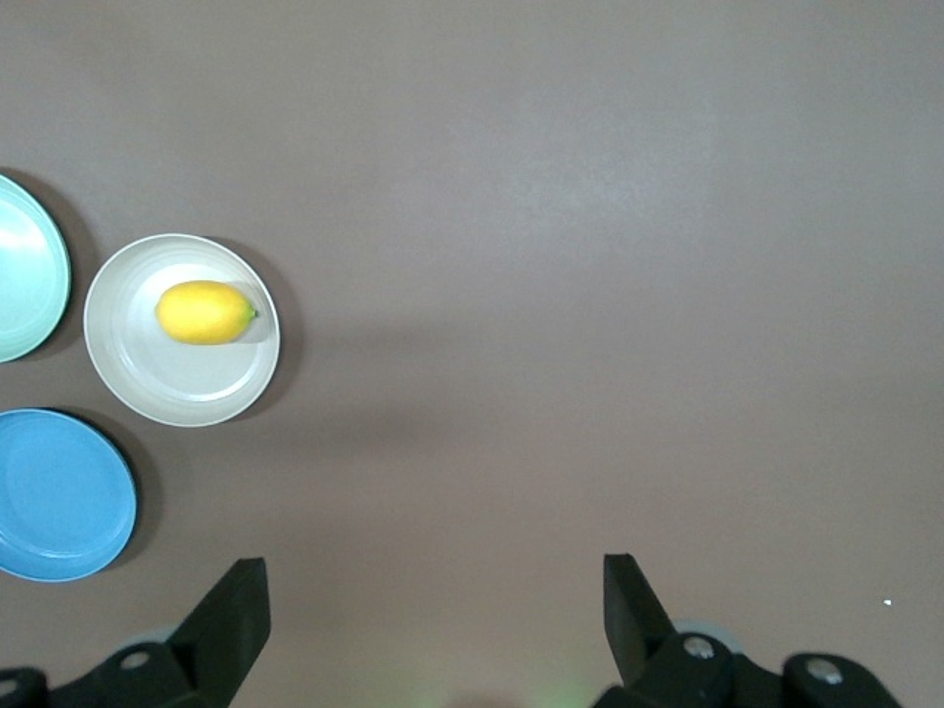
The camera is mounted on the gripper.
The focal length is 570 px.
If you covered the half of the photo that doesn't show the yellow lemon, which half would stay visible, left or right?
A) right B) left
Answer:
B)
Cutting the print down the middle and keeping only the right piece, would you still have most of the yellow lemon?
A) no B) yes
Answer:
A)
